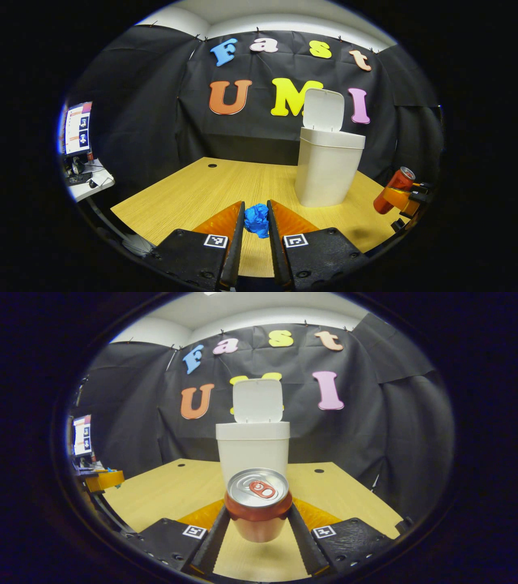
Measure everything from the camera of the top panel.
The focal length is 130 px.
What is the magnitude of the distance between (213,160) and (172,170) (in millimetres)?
370

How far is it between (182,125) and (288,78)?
2.747 ft

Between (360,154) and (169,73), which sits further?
(169,73)

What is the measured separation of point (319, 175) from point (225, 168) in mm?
515

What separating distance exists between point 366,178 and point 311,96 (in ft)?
2.22

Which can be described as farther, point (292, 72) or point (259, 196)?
point (292, 72)

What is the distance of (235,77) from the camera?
0.78 metres

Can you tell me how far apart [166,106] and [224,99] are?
1.414 ft

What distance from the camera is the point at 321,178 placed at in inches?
13.34

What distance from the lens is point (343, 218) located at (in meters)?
0.31

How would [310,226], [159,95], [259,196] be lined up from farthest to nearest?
1. [159,95]
2. [259,196]
3. [310,226]

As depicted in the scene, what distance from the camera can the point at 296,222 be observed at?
0.301 ft

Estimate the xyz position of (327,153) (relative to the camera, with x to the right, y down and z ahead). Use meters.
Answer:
(0.185, 0.013, 0.312)

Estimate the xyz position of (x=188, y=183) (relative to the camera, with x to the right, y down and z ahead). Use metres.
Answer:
(-0.303, 0.167, 0.481)

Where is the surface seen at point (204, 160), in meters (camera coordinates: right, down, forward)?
(-0.355, 0.083, 0.792)

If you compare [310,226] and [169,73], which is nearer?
[310,226]

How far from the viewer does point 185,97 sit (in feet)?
2.57

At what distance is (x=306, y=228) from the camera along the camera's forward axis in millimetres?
79

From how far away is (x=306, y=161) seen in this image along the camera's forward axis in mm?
379

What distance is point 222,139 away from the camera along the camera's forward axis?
2.733 feet

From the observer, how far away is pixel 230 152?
84.8 cm

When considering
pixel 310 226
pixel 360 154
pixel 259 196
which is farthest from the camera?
pixel 259 196

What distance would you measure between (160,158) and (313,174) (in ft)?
3.01
